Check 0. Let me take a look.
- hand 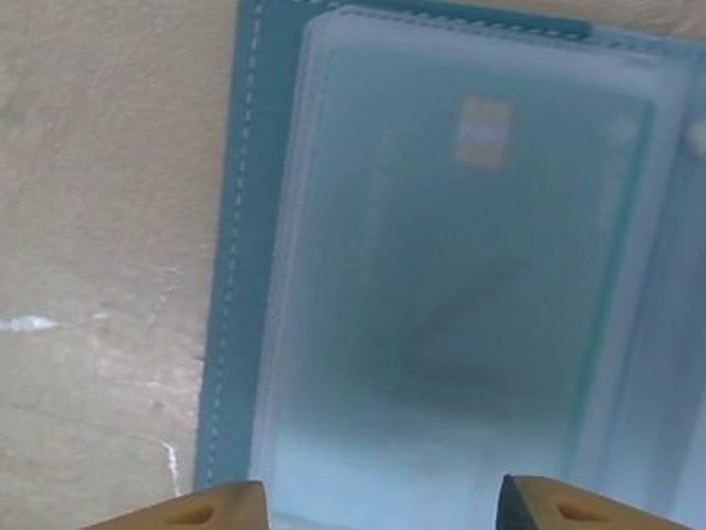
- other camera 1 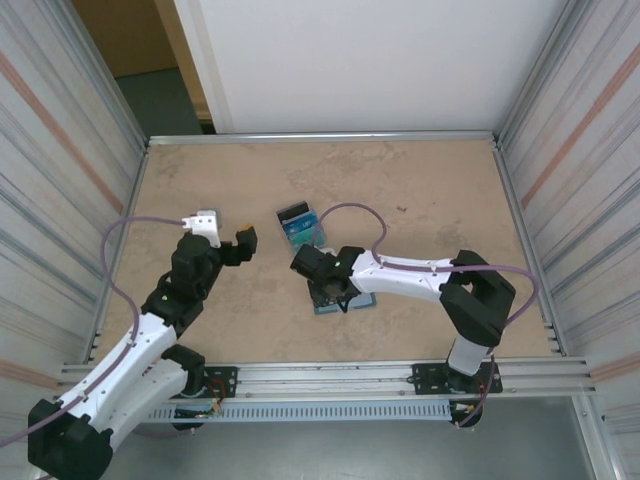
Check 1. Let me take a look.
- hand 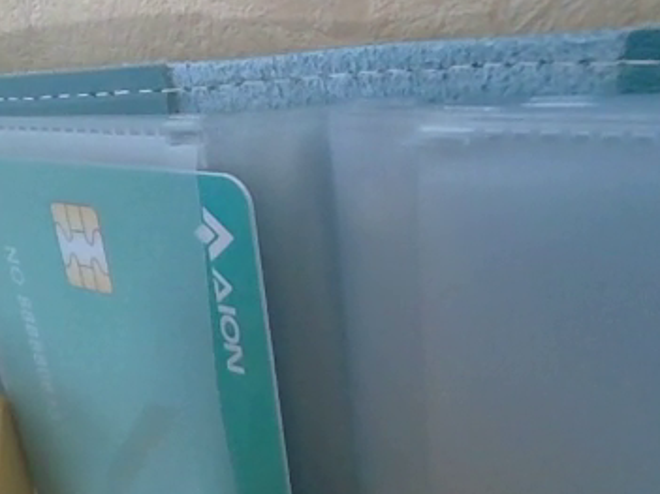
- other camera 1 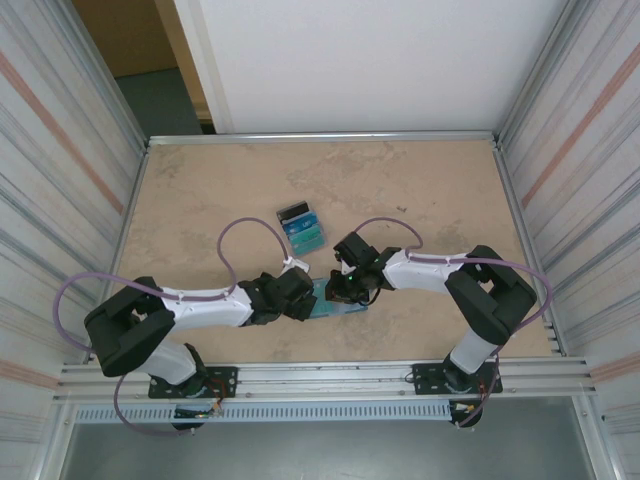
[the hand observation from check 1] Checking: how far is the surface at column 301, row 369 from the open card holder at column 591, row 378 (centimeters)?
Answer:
3.1 centimetres
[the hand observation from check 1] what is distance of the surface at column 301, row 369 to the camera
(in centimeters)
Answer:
8.2 centimetres
